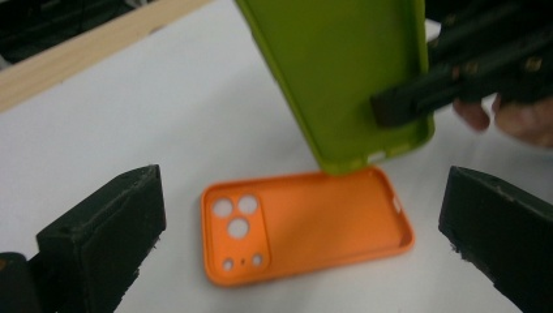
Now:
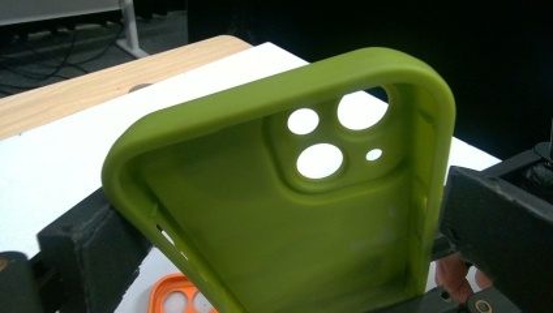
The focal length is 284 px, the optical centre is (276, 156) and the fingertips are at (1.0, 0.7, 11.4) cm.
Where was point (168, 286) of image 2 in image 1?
[215, 193]
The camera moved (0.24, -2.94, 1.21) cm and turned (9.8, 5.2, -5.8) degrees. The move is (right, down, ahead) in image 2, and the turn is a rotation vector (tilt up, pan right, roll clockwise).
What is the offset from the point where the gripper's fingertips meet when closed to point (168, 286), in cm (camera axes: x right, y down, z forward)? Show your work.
Match in image 1: (215, 193)
Lens distortion: small
Without the rotation = (215, 193) rotated by (-9.8, -5.2, 5.8) degrees = (178, 237)
Parallax in y = 237 - 286 = -49 px
Pixels from centre = 237 - 156 = 81 px
Depth = (focal length * move down - pixels from centre * move ahead) / parallax = (284 * (-2.94) - 81 * 1.21) / (-49) = (-834.96 - 98.01) / (-49) = -932.97 / (-49) = 19.0 cm
Right of the camera = (x - centre x) * depth / focal length = (168 - 276) * 19.0 / 284 = -7.2 cm
Down from the camera = (y - centre y) * depth / focal length = (286 - 156) * 19.0 / 284 = 8.7 cm
From the fingertips = (right, down, depth) - fingertips = (-7.2, 8.7, 19.0) - (1.0, 0.7, 11.4) = (-8.2, 8.0, 7.6) cm
Between the fingers? no
